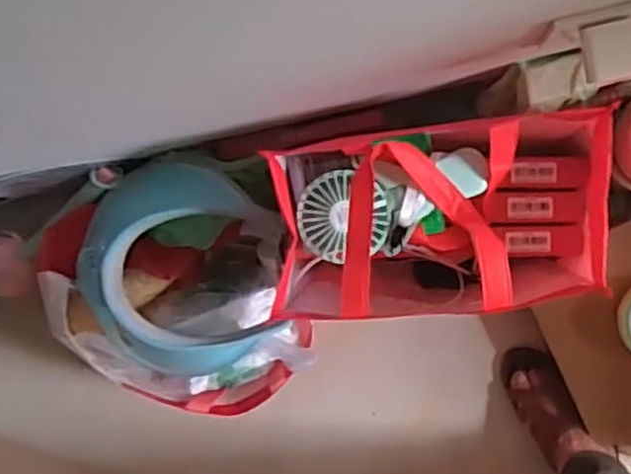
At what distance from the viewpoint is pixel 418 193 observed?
0.644 metres

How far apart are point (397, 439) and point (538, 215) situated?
14.88 inches

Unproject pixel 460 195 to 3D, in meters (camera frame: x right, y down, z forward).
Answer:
(0.132, -0.038, 0.645)

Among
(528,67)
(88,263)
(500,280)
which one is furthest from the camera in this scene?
(88,263)

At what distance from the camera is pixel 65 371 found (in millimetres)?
1156

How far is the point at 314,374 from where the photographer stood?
0.942 meters

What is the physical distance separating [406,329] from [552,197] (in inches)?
11.27

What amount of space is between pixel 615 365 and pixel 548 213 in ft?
0.694

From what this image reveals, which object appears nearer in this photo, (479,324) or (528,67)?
(528,67)

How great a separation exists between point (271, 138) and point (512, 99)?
263 millimetres

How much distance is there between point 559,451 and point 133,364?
19.70 inches

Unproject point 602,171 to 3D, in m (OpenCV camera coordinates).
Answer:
(0.244, -0.055, 0.595)

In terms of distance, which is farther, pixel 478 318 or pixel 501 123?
pixel 478 318

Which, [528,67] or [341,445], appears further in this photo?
[341,445]

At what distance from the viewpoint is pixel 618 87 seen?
726 millimetres

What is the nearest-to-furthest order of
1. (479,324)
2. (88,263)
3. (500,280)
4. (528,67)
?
(500,280) < (528,67) < (88,263) < (479,324)

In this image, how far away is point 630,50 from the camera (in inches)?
20.27

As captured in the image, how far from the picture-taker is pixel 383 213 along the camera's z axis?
0.657m

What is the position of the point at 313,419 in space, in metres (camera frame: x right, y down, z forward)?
(0.000, 0.238, 0.950)

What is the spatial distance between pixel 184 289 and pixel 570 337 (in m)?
0.450

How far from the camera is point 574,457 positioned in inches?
31.48

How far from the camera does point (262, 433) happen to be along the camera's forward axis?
936mm

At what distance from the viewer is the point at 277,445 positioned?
936mm
